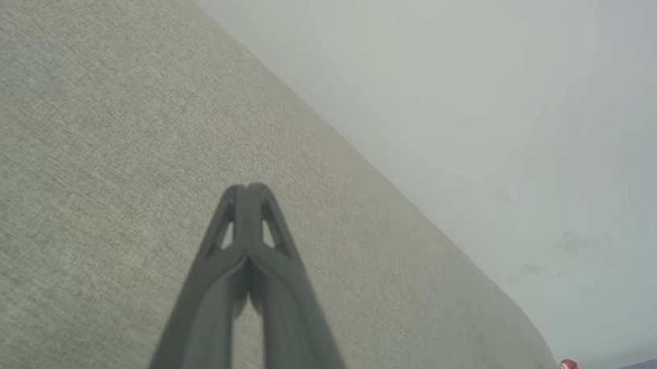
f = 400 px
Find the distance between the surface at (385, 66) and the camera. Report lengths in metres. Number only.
0.627
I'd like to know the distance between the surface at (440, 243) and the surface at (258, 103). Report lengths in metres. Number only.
0.315
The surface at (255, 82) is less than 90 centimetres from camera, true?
Yep.
